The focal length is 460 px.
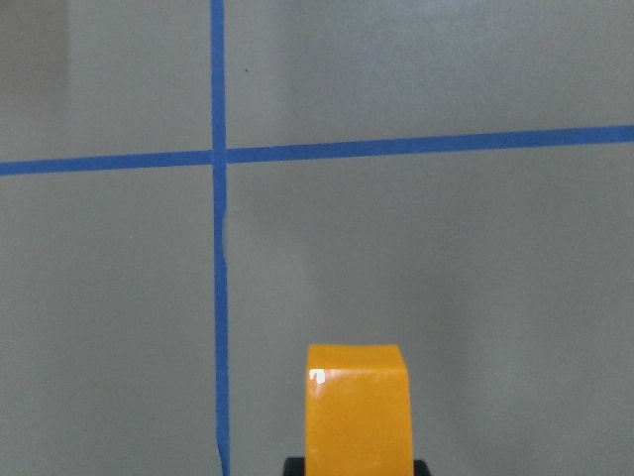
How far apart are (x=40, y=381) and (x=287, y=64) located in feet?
0.970

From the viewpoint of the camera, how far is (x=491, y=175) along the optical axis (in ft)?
0.928

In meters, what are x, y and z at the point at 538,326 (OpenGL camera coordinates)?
(0.134, -0.055, -0.279)

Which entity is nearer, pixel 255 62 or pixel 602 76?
pixel 602 76

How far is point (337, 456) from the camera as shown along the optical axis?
129 mm

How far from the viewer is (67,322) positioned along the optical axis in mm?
339

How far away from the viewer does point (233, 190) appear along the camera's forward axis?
0.314 metres

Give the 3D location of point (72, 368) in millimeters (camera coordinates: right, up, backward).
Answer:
(-182, -98, -339)

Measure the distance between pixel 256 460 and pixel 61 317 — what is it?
17.7cm

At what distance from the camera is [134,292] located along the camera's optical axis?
0.329 metres

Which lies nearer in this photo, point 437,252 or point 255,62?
point 437,252

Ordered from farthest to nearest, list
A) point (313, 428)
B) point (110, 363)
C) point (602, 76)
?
point (110, 363)
point (602, 76)
point (313, 428)

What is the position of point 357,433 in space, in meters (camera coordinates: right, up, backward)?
(0.011, -0.056, -0.131)

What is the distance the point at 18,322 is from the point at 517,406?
35.9cm

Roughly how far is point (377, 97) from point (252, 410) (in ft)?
0.738

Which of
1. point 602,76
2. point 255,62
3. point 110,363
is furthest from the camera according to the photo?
point 110,363

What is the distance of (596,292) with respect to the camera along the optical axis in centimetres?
27.3

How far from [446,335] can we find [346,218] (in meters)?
0.098

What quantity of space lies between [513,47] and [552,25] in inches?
0.98

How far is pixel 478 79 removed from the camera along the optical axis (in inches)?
11.16

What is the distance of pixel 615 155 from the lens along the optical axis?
0.270 m

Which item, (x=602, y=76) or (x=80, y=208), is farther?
(x=80, y=208)

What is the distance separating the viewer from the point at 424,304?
29.2 centimetres
